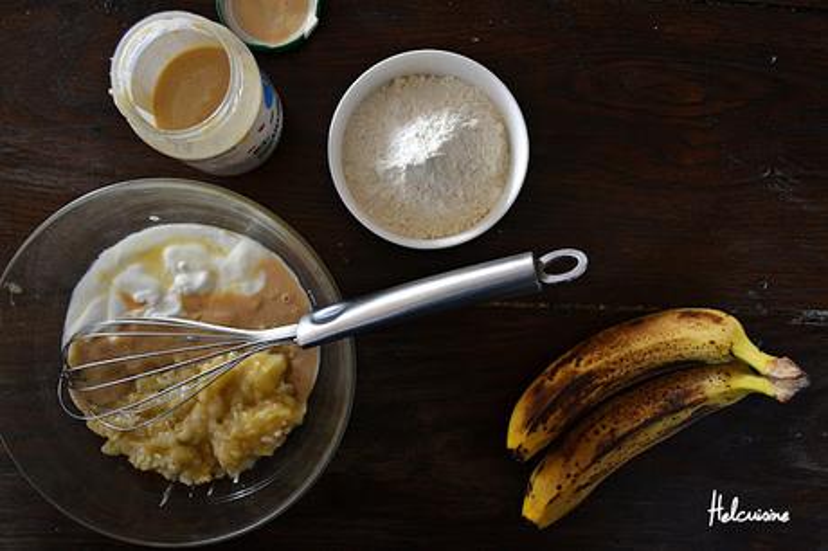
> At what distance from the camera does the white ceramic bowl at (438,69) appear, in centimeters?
Approximately 79.4 cm.
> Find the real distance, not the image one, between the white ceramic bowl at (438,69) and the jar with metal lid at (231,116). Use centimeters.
Approximately 12.5 cm.
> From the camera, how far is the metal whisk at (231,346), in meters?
Approximately 0.755 m.
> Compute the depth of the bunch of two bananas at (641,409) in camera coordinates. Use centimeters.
Approximately 78.7 cm.
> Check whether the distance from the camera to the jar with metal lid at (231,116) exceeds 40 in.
No.
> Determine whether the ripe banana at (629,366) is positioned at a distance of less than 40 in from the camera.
Yes.
